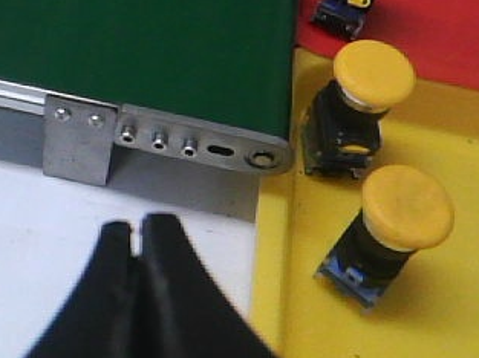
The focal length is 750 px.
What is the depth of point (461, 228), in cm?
39.0
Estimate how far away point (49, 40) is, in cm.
35.0
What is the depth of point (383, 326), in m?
0.355
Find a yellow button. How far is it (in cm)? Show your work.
Location: (409, 211)
Endpoints: (363, 208), (453, 208)
Apparent span = 453 − 363 = 90 px
Physical span ≈ 3.7 cm
Distance from the camera = focal length × physical span ÷ apparent span = 750 × 3.7 ÷ 90 = 30.8 cm
